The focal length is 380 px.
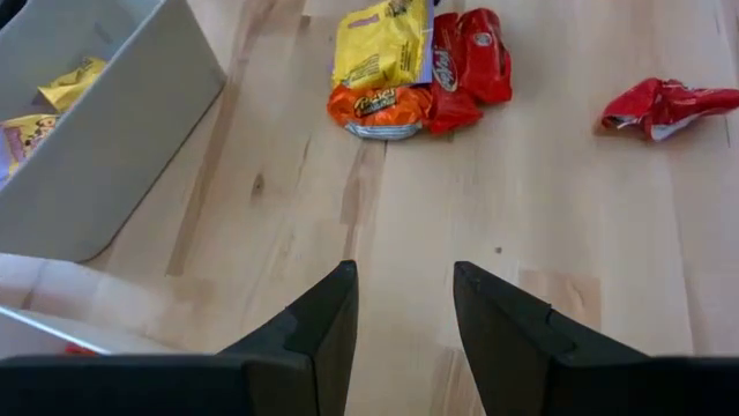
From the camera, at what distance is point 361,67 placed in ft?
0.832

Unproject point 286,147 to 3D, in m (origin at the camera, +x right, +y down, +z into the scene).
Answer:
(-0.060, -0.045, 0.263)

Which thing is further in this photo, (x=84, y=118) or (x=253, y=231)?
(x=253, y=231)

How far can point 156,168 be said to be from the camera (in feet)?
0.854

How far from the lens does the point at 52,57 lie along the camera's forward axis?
28.4 cm

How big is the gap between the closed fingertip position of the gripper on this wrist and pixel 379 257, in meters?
0.119

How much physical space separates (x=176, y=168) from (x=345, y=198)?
0.423 feet

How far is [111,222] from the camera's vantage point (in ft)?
0.807

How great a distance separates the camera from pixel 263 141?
0.878ft

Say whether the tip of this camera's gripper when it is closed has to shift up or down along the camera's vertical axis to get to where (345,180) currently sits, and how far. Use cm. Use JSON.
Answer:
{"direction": "up", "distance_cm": 3.9}

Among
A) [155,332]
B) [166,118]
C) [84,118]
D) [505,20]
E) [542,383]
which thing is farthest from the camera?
[505,20]

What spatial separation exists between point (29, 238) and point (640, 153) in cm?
36.0

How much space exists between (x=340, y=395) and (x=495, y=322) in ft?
0.120

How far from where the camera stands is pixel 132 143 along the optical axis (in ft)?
0.767

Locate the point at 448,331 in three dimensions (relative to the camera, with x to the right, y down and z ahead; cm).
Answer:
(4.2, 6.6, 20.8)

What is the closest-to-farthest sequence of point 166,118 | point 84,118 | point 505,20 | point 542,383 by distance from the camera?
point 542,383 < point 84,118 < point 166,118 < point 505,20

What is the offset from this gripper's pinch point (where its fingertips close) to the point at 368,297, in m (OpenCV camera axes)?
(-0.012, 0.031, 0.110)

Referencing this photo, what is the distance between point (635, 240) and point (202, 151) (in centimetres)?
28.7

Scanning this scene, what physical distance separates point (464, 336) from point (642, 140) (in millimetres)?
214

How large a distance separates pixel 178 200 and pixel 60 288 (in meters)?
0.094

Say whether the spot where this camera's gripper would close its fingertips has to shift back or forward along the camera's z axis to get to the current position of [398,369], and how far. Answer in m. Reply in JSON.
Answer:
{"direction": "forward", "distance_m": 0.095}

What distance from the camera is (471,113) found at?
0.242 meters

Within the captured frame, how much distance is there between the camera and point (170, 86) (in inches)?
9.50

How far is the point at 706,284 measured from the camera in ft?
0.656

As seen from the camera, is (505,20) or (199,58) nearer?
(199,58)

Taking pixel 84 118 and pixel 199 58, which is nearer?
pixel 84 118

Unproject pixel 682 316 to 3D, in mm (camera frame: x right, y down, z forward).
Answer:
(165, 55, 196)
